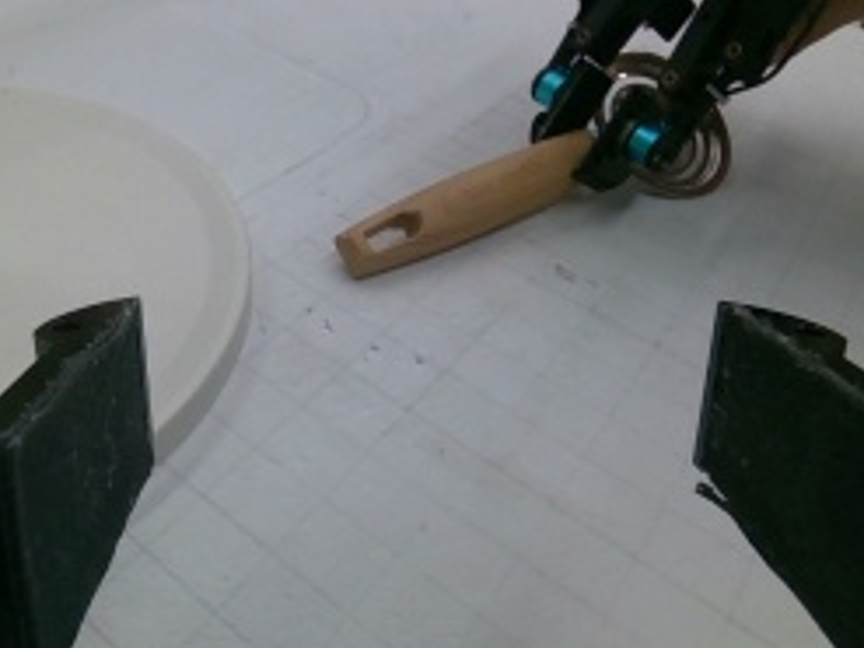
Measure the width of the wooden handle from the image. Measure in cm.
2.1 centimeters
